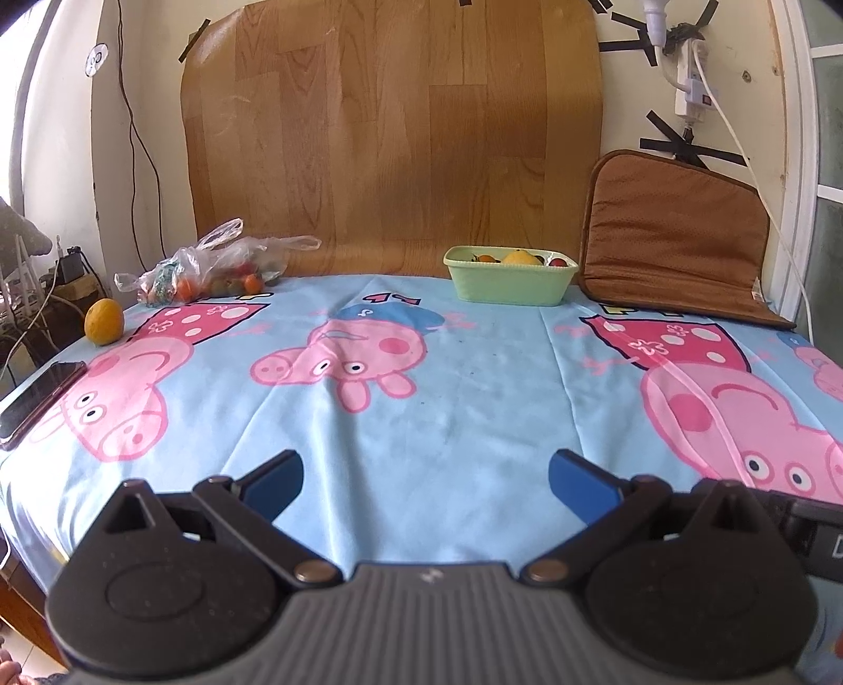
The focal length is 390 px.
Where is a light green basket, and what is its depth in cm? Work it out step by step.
Pixel: (478, 281)
Opposite edges: (450, 272), (572, 279)
Apparent size = √((572 − 450)² + (279 − 272)²) = 122 px
Real size ≈ 15.3 cm
Distance = focal length × real size / apparent size = 390 × 15.3 / 122 = 48.9 cm
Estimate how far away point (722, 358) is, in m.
0.34
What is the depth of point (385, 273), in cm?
64.0
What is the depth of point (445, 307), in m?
0.47
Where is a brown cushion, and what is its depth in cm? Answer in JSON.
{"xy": [674, 236], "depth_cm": 54.4}
